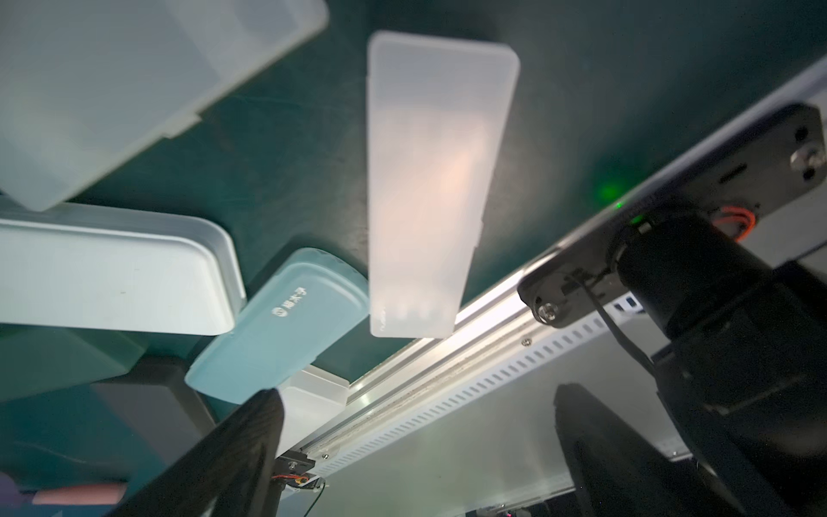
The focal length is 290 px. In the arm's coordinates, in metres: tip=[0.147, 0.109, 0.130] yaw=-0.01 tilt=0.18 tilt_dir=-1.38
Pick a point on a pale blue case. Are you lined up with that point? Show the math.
Pale blue case: at (308, 304)
Spot straight below the gripper: (409, 216)
Error right in the image ~ -0.078 m
Error up in the image ~ -0.069 m
Image right, in the arm's axes = (cos(yaw), sin(yaw)) = (cos(-0.01), sin(-0.01)) = (1.000, -0.010)
Image up, in the arm's axes = (-sin(yaw), cos(yaw)) = (0.010, 1.000)
Move = error right * image right + error up * image up = -0.078 * (1.000, -0.010) + (-0.069) * (0.010, 1.000) = (-0.079, -0.068) m
Goal = tip + move = (0.147, 0.109) + (-0.079, -0.068) = (0.068, 0.041) m
Distance to move = sqrt((-0.079)**2 + (-0.068)**2) = 0.104 m
Lined up (within 0.02 m)? 0.104 >= 0.02, so no
